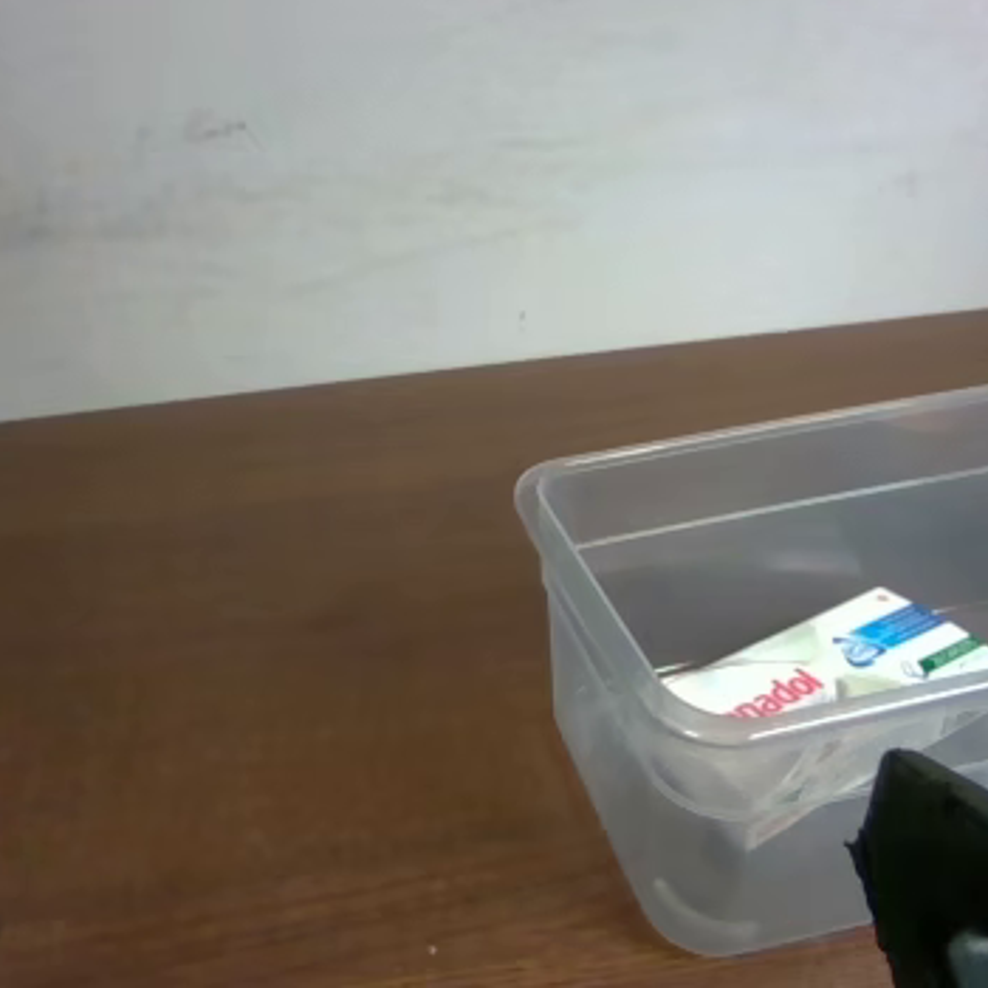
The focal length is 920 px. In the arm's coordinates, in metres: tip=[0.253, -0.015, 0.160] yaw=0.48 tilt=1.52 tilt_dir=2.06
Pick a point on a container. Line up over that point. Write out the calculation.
Container: at (712, 534)
Where the gripper would land: below the image
Offset right in the image ~ 0.093 m
Offset up in the image ~ 0.206 m
Image right, in the arm's axes = (cos(yaw), sin(yaw)) = (cos(0.48), sin(0.48)) = (0.887, 0.462)
Image up, in the arm's axes = (-sin(yaw), cos(yaw)) = (-0.462, 0.887)
Move = offset right * image right + offset up * image up = 0.093 * (0.887, 0.462) + 0.206 * (-0.462, 0.887) = (-0.013, 0.226) m
Target = tip + move = (0.253, -0.015) + (-0.013, 0.226) = (0.240, 0.211) m
Length of the move = sqrt((-0.013)**2 + 0.226**2) = 0.226 m
Lined up to begin with (within 0.02 m)? 0.226 >= 0.02, so no
